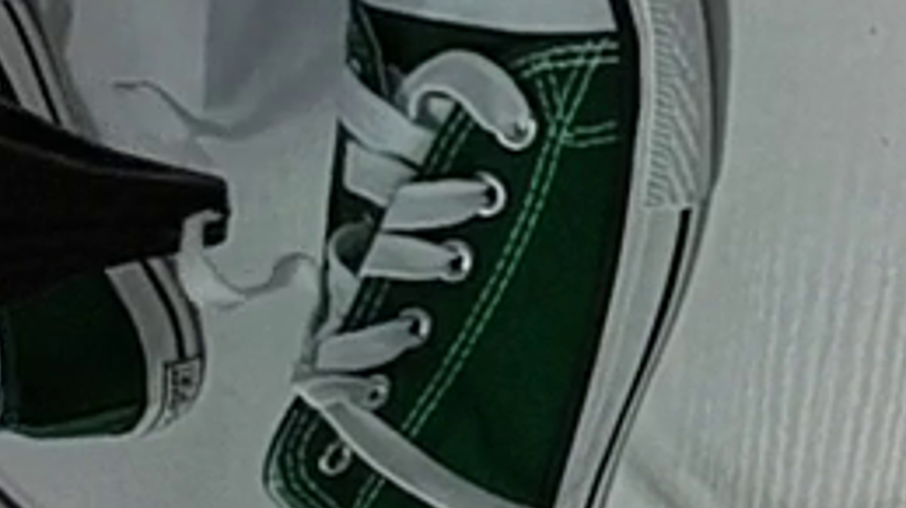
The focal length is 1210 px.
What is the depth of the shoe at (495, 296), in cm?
27.2
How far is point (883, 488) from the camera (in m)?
0.249
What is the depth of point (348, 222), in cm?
27.6
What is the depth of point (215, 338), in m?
0.399
